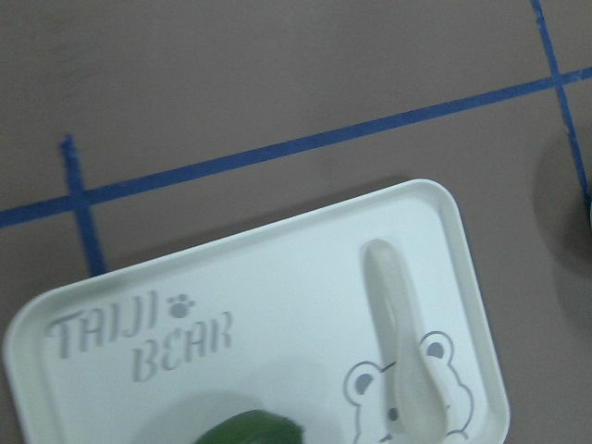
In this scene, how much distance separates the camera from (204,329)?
0.286 m

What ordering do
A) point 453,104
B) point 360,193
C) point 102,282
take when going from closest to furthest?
point 102,282
point 360,193
point 453,104

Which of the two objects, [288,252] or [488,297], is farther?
[488,297]

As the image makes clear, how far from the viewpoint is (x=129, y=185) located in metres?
0.278

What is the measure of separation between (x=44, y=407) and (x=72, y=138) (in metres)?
0.164

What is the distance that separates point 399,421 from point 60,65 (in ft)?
1.119

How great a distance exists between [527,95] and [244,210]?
0.274 m

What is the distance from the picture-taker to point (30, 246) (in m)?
0.260

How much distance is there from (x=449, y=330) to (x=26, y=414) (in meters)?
0.296

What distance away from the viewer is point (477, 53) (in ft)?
1.198

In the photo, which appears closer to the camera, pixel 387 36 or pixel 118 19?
pixel 118 19

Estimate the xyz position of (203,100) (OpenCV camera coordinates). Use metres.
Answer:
(-0.063, -0.085, 0.295)

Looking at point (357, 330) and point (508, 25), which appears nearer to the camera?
point (357, 330)

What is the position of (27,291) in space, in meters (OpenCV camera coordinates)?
(-0.162, 0.040, 0.258)

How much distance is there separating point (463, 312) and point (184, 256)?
224 mm

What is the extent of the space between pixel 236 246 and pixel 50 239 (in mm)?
114

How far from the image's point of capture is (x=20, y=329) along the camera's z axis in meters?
0.252

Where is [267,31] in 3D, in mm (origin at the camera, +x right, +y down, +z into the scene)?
(-21, -139, 311)

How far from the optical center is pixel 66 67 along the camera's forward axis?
27.0 cm

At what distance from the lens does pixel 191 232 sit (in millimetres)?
288

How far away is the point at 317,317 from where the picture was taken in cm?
31.0

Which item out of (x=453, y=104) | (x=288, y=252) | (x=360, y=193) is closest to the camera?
(x=288, y=252)

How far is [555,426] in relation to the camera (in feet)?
1.217
